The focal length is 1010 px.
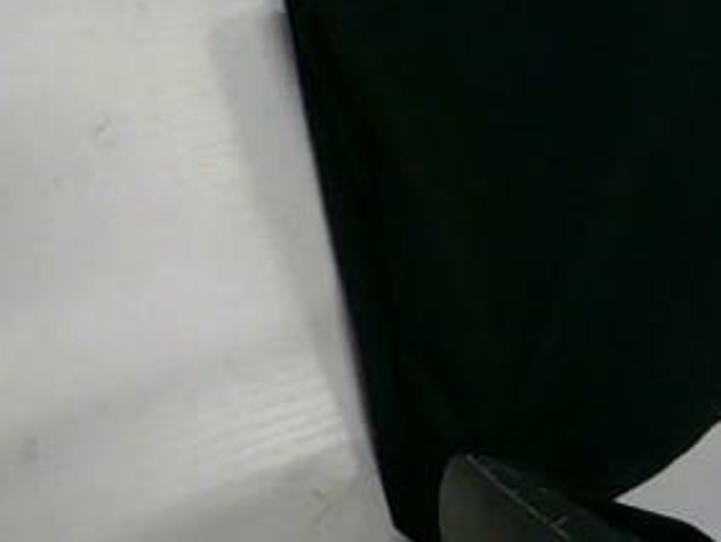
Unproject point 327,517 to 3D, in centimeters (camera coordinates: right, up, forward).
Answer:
(-1.1, -8.3, 33.6)

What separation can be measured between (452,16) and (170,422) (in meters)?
0.161

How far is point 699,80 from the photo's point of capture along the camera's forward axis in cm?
42.4

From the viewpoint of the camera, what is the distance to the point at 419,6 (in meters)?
0.336

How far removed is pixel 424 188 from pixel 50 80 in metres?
0.127

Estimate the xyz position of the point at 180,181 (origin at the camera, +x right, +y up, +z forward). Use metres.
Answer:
(-0.054, 0.027, 0.302)

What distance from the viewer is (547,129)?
370 mm

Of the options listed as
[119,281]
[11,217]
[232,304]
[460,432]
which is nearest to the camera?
[11,217]

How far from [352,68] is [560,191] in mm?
99

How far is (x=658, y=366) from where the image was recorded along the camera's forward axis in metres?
0.413

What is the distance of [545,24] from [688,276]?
0.397 ft

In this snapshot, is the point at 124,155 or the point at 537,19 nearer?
the point at 124,155

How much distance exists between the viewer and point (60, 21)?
277 mm

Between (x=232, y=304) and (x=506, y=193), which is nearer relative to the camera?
(x=232, y=304)

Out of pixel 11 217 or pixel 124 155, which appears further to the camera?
pixel 124 155

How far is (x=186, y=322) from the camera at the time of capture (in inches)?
11.84

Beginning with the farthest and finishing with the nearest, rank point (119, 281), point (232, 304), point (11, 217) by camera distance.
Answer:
1. point (232, 304)
2. point (119, 281)
3. point (11, 217)

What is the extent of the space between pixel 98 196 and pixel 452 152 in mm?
122

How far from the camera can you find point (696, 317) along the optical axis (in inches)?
16.81

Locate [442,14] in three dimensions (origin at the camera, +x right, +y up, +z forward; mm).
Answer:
(25, 82, 342)

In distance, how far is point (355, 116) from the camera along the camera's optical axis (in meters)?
0.326

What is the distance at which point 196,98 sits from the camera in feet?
1.005

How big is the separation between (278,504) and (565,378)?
4.77 inches
